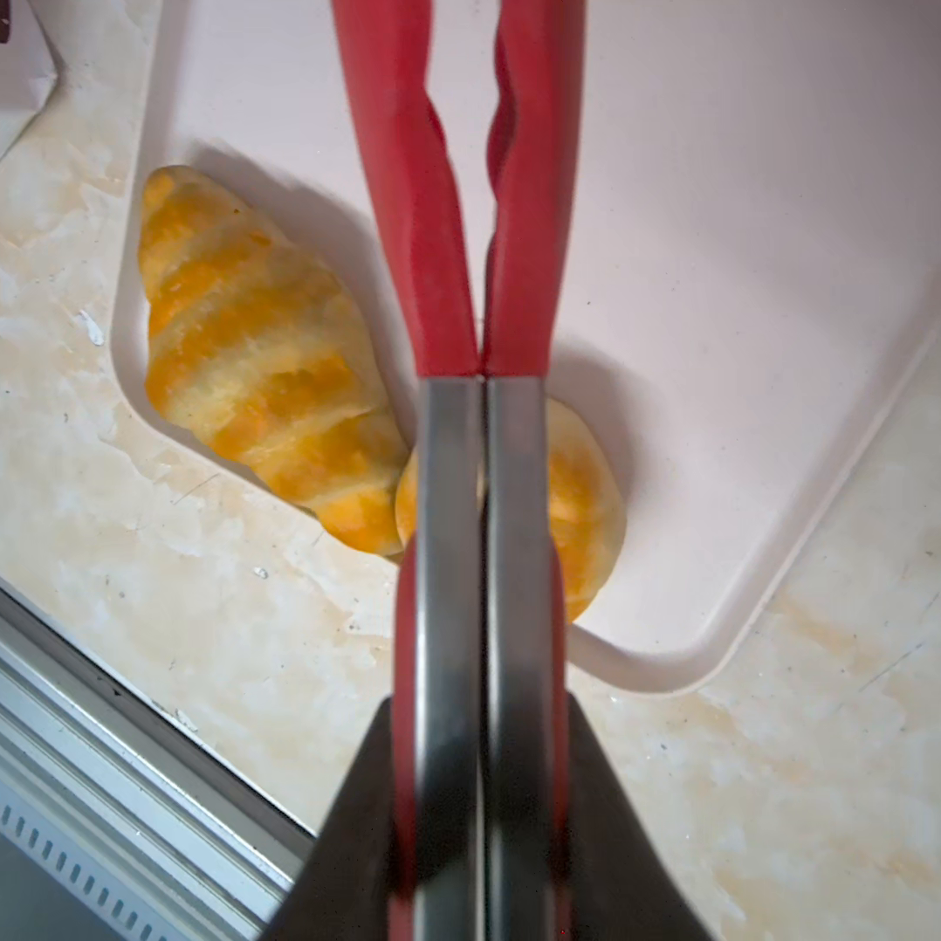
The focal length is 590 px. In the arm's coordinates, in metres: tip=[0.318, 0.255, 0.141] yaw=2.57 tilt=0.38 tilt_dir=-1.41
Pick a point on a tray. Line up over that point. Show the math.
Tray: at (848, 55)
Spot straight below the gripper: (549, 533)
Offset right in the image ≈ 0.077 m
Offset up in the image ≈ 0.130 m
Image right, in the arm's axes = (cos(yaw), sin(yaw)) = (cos(2.57), sin(2.57)) = (-0.841, 0.541)
Image up, in the arm's axes = (-sin(yaw), cos(yaw)) = (-0.541, -0.841)
Move = offset right × image right + offset up × image up = 0.077 × (-0.841, 0.541) + 0.130 × (-0.541, -0.841) = (-0.135, -0.068) m
New position = tip + move = (0.318, 0.255) + (-0.135, -0.068) = (0.183, 0.187) m
Distance to move = √((-0.135)² + (-0.068)²) = 0.151 m
Lined up before the move (within 0.02 m)? 0.151 ≥ 0.02, so no
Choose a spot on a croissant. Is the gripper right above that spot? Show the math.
Croissant: at (260, 349)
Spot straight below the gripper: (549, 533)
Offset right in the image ≈ -0.095 m
Offset up in the image ≈ 0.050 m
Image right, in the arm's axes = (cos(yaw), sin(yaw)) = (cos(2.57), sin(2.57)) = (-0.841, 0.541)
Image up, in the arm's axes = (-sin(yaw), cos(yaw)) = (-0.541, -0.841)
Move = offset right × image right + offset up × image up = -0.095 × (-0.841, 0.541) + 0.050 × (-0.541, -0.841) = (0.053, -0.093) m
New position = tip + move = (0.318, 0.255) + (0.053, -0.093) = (0.371, 0.162) m
Distance to move = √(0.053² + (-0.093)²) = 0.107 m
Lined up (within 0.02 m)? 0.107 ≥ 0.02, so no
